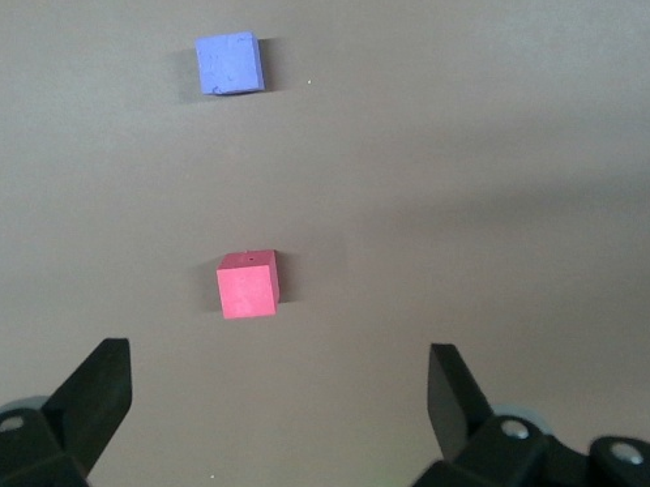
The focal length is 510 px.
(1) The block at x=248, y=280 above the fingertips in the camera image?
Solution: Yes.
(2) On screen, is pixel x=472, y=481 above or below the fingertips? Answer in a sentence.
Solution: In the photo, pixel x=472, y=481 is below the fingertips.
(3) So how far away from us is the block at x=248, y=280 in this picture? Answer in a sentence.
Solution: Relative to the camera, the block at x=248, y=280 sits at a depth of 56.6 cm.
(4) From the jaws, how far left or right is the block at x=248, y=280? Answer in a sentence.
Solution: To line the gripper up with the block at x=248, y=280, it needs to move 6.1 cm left.
